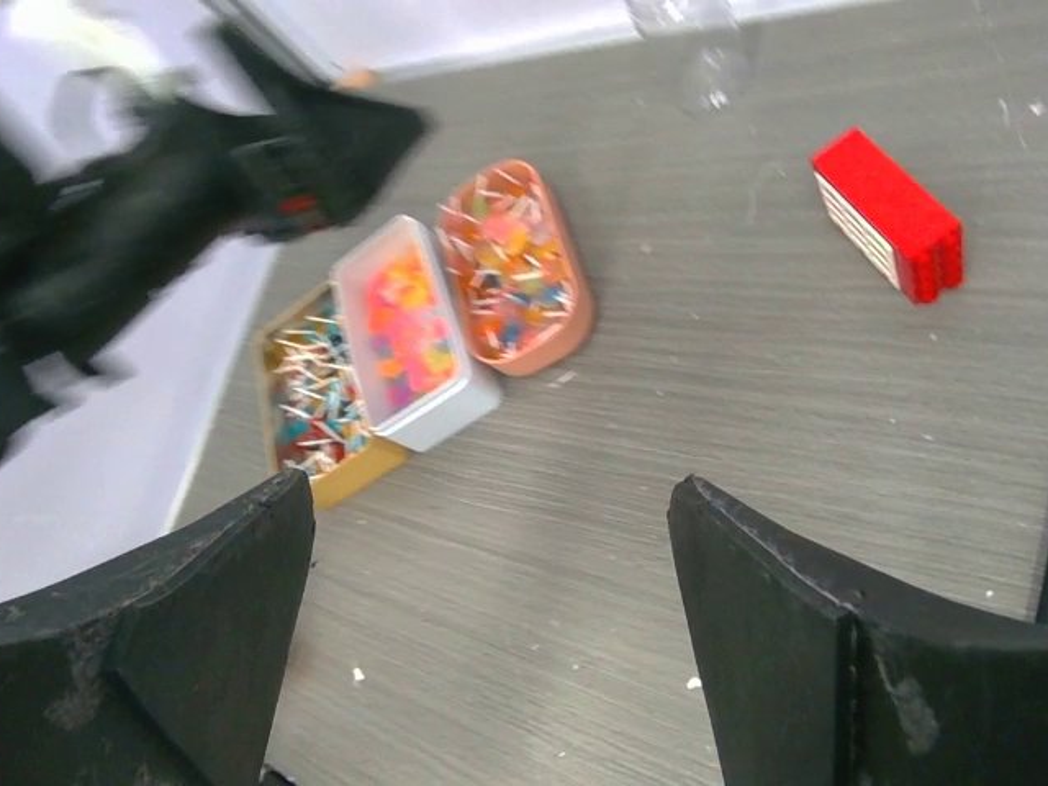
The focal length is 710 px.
The estimated width of the red box near (896,221) is 1.9 inches.
Along the camera's viewing axis, the red box near (896,221) is 15.8 inches out.
Measured end to end, the red box near (896,221) is approximately 4.6 inches.
